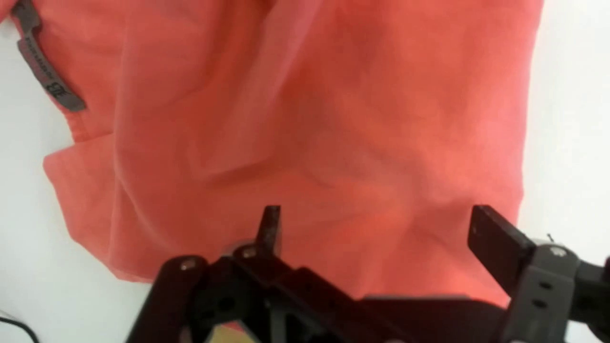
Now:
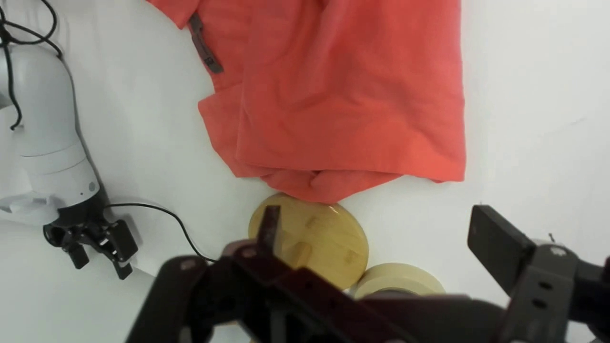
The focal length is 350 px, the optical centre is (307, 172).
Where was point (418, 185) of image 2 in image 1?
hidden
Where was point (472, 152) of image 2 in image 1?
hidden
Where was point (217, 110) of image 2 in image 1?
[78, 173]
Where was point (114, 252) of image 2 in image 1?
out of view
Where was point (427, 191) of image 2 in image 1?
hidden
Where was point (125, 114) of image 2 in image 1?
out of view
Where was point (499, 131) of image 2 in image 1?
[561, 238]
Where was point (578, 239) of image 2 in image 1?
out of view
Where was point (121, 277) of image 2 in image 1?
out of view
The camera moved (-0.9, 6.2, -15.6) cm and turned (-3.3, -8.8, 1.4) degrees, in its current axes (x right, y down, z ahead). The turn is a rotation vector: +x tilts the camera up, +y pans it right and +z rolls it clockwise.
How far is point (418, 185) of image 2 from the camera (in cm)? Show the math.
Same point in image 1: hidden, so can't triangulate
Depth: about 38.2 cm
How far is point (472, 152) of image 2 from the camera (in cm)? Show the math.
Same point in image 1: hidden, so can't triangulate
Depth: about 34.8 cm
